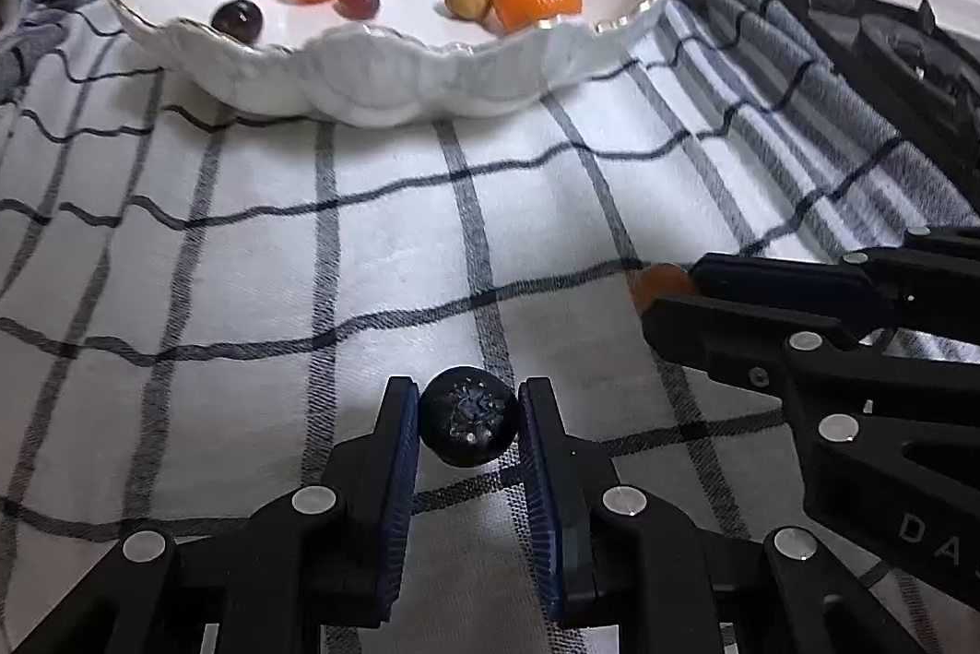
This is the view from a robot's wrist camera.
Query: Suppose I flip the picture like a mirror. Where does the small dark round fruit at [466, 407] land relative to the dark berry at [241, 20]: left or right?
Result: left
Query: If this scene were split into depth-ordered layers for compositing, would the layer for the small dark round fruit at [466, 407] sit above the layer for the dark berry?
Result: yes
Query: Which side edge of the image is the small dark round fruit at [466, 407] not nearer to than the dark berry, right or left?
Result: left
Query: Suppose you stand behind the camera facing the same way. Which shoulder, left or right, is the checked cloth at [117, 303] farther from?
Result: right
Query: Is a small rightward camera yaw a good way to centre the checked cloth at [117, 303]?
Result: no
